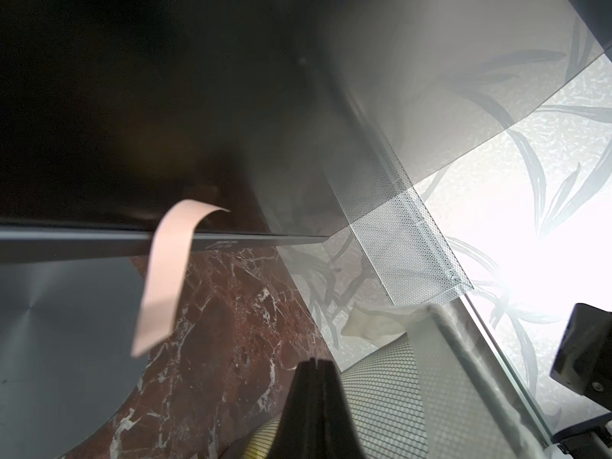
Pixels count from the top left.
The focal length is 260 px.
Q: Find the distance between the surface at (554, 170) and the camera. I need it in cm.
A: 62.2
Q: Can you estimate how far the surface at (380, 427) is from the surface at (19, 313), in cm?
A: 27.3
Q: From where this photo was taken, how far away is the surface at (107, 417), in cm?
A: 20.7
